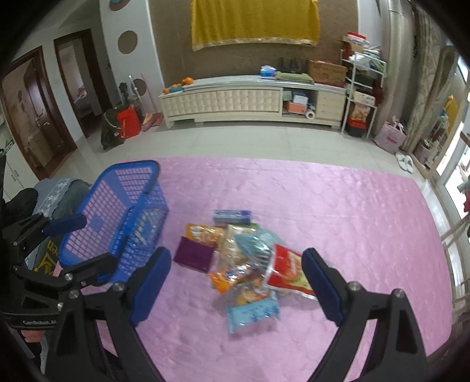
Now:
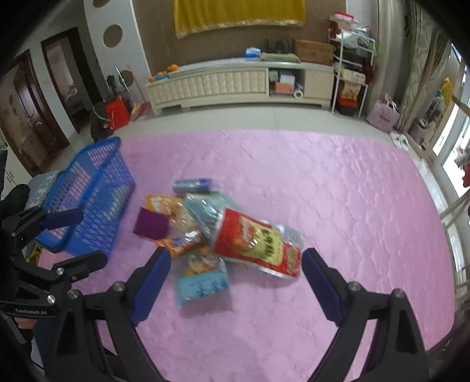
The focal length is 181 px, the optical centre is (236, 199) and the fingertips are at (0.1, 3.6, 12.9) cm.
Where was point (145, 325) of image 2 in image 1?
[192, 349]
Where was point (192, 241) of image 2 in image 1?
[244, 274]
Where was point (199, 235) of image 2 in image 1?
[250, 268]
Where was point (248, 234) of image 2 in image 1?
[295, 267]
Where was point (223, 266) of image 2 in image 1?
[274, 295]
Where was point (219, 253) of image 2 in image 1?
[272, 284]
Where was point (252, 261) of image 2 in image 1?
[297, 289]
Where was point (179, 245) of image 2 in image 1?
[232, 278]
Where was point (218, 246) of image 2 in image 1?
[271, 279]
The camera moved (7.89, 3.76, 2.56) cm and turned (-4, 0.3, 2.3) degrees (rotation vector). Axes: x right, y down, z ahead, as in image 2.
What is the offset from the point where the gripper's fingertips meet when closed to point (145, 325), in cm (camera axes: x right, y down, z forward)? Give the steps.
In image 1: (192, 349)
Lens distortion: too large to triangulate
Depth by eye ≈ 20.8 cm
Right of the camera ≈ -14.5 cm
Down from the camera ≈ 20.1 cm
From the fingertips = (right, down, depth) - fingertips = (-14.5, 20.1, 20.8) - (0.1, 3.6, 12.9) = (-14.6, 16.5, 7.9) cm
Between the fingers? no
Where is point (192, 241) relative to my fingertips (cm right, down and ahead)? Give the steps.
In image 1: (244, 274)
Lens distortion: small
With the camera's turn undone = (244, 274) rotated by (4, -0.3, -2.3) degrees = (246, 259)
Disparity in x = 246 - 192 = 54 px
Pixels from centre = 246 - 236 = 10 px
Depth = (focal length × move right - pixels from centre × move ahead) / disparity = (181 × 7.89 - 10 × 2.56) / 54 = (1428.09 - 25.6) / 54 = 1402.49 / 54 = 26.0 cm
Right of the camera ≈ -6.6 cm
Down from the camera ≈ 6.3 cm
From the fingertips = (right, down, depth) - fingertips = (-6.6, 6.3, 26.0) - (0.1, 3.6, 12.9) = (-6.7, 2.7, 13.1) cm
Between the fingers? no
